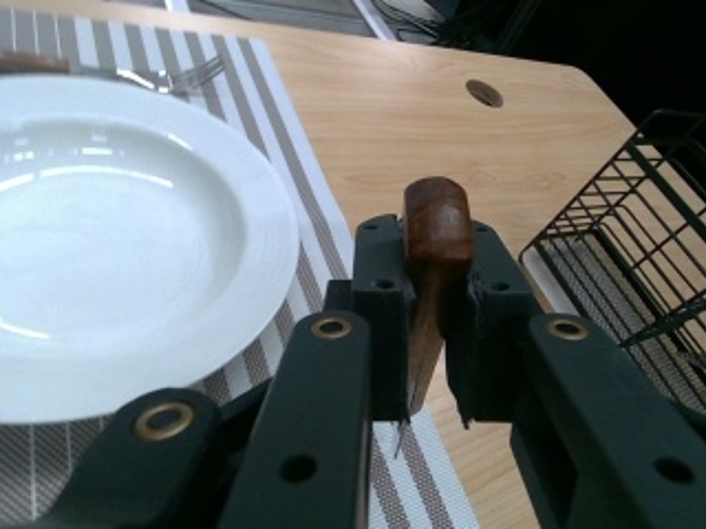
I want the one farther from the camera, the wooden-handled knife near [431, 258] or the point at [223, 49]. The point at [223, 49] is the more distant one.
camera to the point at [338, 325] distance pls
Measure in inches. Close to 3.1 inches.
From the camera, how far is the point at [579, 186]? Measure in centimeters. 48.8 centimeters, roughly.
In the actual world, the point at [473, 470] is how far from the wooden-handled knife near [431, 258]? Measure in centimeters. My estimate is 22.2 centimeters.
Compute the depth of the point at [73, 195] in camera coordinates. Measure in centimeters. The point at [73, 195] sits about 28.0 centimeters away.
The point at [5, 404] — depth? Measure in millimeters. About 188 millimeters from the camera.
